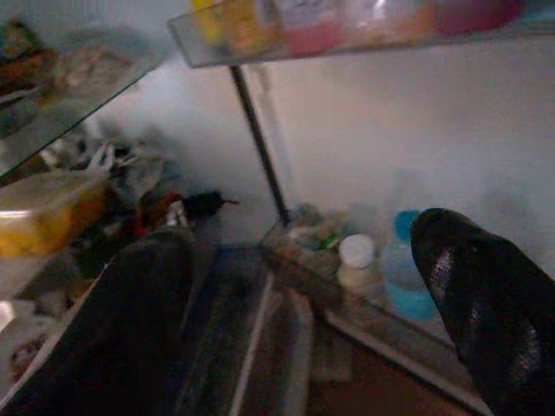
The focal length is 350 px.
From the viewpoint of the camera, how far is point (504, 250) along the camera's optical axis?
0.240 feet

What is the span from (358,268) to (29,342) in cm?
38.5

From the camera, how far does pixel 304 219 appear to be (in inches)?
24.84

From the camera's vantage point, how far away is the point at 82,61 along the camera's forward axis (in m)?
0.480

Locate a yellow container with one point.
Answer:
(42, 213)

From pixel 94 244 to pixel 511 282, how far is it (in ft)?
1.742

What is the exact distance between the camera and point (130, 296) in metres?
0.066

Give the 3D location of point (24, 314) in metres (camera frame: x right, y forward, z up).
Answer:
(-0.263, 0.362, -0.106)

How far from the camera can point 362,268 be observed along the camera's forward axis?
0.476 metres

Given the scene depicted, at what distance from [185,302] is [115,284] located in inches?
1.01

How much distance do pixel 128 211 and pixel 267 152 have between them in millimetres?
243

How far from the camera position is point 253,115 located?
1.823 ft

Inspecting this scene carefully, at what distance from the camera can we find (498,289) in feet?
0.217

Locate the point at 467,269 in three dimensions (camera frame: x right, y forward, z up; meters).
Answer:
(0.040, 0.075, -0.012)

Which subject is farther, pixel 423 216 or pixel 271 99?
pixel 271 99

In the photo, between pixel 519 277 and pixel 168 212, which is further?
pixel 168 212

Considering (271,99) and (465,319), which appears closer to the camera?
(465,319)

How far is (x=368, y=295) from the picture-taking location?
49.8 centimetres
